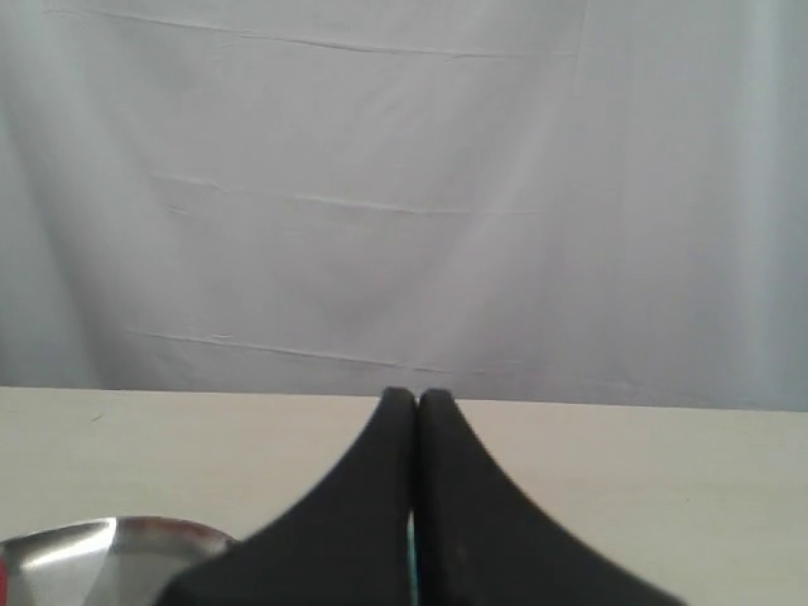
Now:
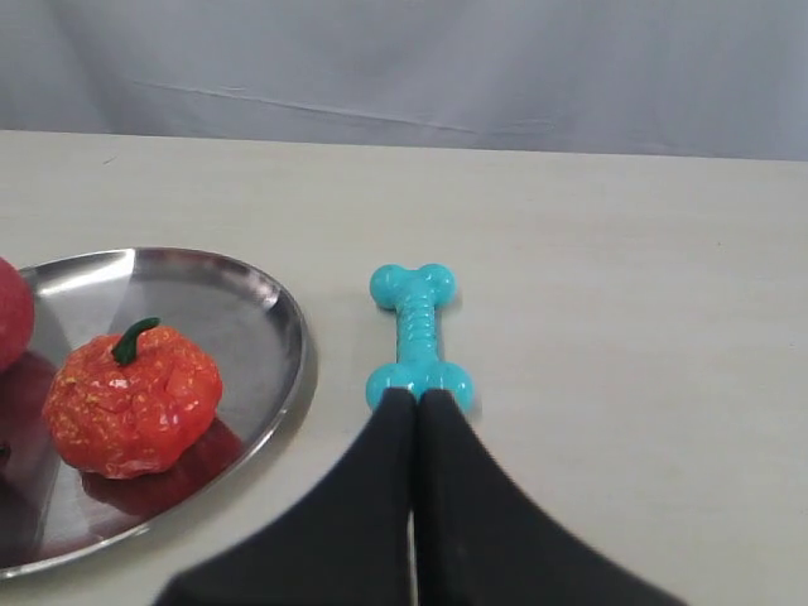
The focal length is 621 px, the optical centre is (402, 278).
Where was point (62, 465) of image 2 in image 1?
out of view
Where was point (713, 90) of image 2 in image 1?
[665, 336]
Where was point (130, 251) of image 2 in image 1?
[112, 521]
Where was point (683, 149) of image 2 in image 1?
[647, 389]
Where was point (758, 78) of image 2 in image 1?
[703, 326]
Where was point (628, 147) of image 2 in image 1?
[595, 386]
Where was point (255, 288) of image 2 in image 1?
hidden
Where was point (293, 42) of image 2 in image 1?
[282, 296]
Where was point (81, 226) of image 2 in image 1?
[63, 491]
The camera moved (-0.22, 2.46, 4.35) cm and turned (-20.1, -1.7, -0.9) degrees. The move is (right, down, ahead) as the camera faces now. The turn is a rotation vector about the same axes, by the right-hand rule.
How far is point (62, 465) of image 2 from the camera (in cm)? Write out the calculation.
In image 1: out of view, so can't triangulate
Depth by eye: about 32.6 cm
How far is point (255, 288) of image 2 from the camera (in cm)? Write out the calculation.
In image 1: hidden, so can't triangulate
Depth by eye: about 43.4 cm
